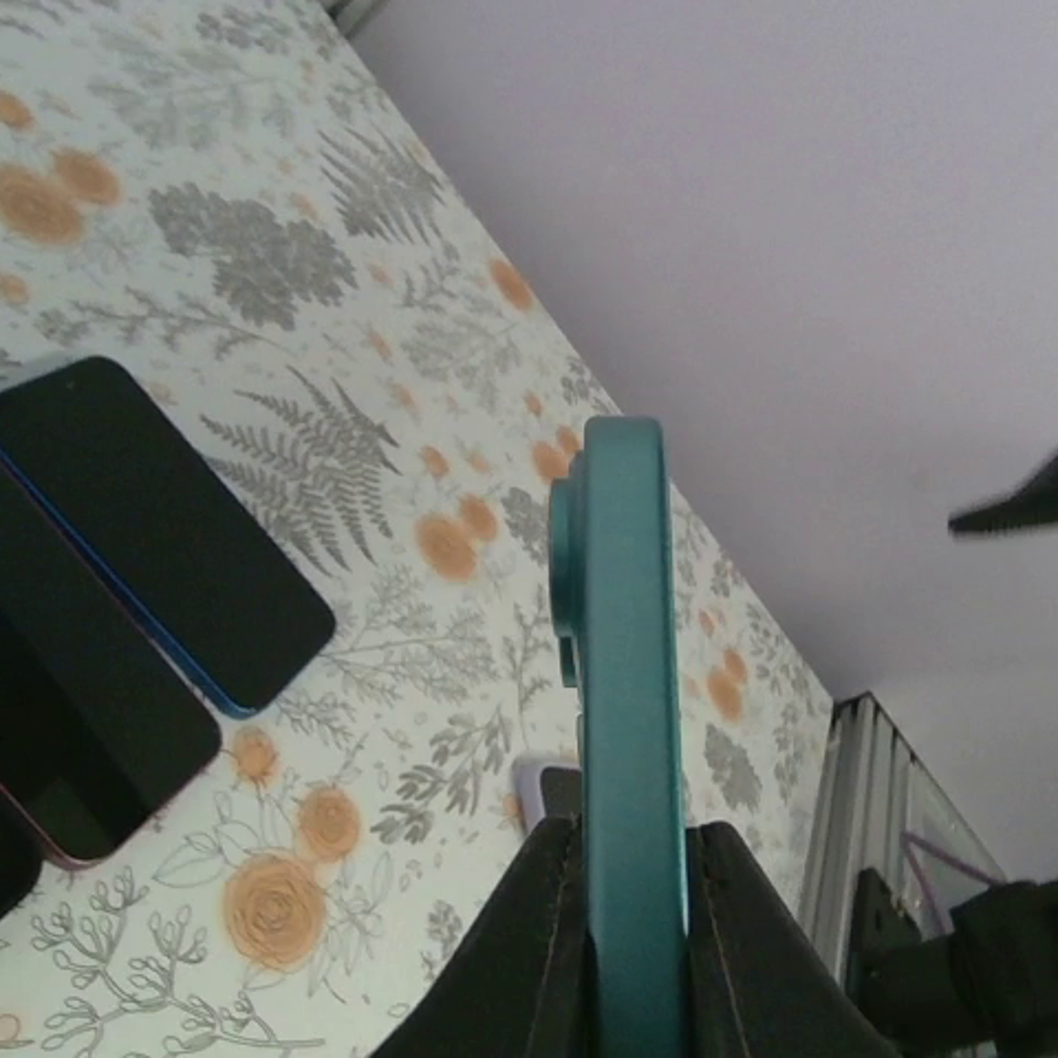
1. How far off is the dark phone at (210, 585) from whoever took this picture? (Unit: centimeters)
The camera is 36.6 cm from the dark phone at (210, 585).
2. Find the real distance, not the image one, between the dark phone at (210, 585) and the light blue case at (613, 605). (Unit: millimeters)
It's about 327 mm.
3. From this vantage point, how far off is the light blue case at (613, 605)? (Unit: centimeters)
Depth: 8.1 cm.
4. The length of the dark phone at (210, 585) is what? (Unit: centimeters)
My estimate is 14.5 cm.
